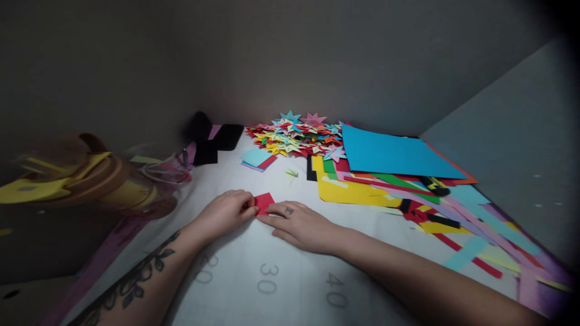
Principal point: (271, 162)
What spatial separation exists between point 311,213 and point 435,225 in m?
0.27

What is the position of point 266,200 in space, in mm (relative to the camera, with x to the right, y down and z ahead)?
(-12, 112, 318)

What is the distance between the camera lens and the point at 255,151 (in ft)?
1.41

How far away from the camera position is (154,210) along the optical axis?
25.2 cm

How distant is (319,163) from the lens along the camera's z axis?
40.3cm

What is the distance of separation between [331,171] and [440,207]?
0.816 ft

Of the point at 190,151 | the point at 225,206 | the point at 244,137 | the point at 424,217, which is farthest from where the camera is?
the point at 244,137

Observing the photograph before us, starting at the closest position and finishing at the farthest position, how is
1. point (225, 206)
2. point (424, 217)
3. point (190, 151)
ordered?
1. point (225, 206)
2. point (424, 217)
3. point (190, 151)

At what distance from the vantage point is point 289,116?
0.47 m

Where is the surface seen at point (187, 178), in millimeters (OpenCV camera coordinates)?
(-203, 49, 345)

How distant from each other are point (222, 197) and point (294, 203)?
0.14m

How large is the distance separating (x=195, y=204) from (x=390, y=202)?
0.43 m

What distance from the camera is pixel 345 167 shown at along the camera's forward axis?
387 mm

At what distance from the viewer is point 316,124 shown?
49.3 cm

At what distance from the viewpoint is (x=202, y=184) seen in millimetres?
345

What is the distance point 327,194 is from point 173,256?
30.4 centimetres

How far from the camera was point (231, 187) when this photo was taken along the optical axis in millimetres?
338

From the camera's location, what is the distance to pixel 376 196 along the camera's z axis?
12.91 inches

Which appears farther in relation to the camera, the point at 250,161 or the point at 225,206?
the point at 250,161

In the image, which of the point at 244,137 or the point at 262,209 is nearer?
the point at 262,209

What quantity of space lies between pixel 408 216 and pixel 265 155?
0.37 meters

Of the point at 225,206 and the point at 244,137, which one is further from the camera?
the point at 244,137

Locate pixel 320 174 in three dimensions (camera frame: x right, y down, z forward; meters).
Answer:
(0.127, 0.039, 0.369)
